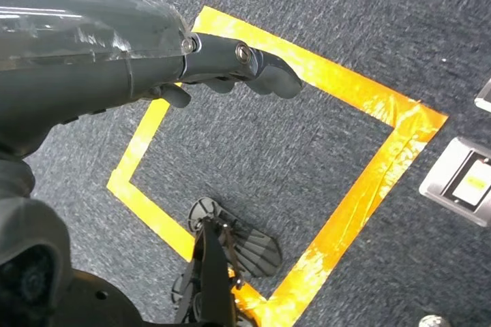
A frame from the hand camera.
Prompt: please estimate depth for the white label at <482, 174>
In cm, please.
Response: The camera is 66.1 centimetres from the white label at <482, 174>.

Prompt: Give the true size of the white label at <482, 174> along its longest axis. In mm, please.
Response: close to 95 millimetres

